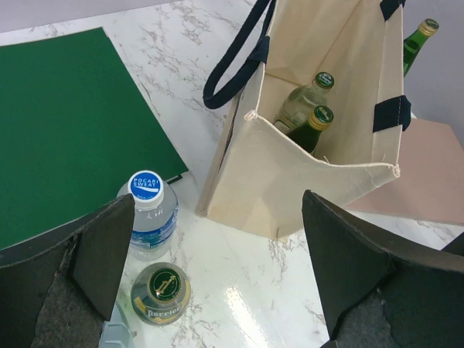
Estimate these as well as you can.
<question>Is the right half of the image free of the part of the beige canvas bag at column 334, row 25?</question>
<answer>No.</answer>
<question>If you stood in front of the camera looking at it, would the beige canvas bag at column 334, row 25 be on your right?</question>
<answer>No.</answer>
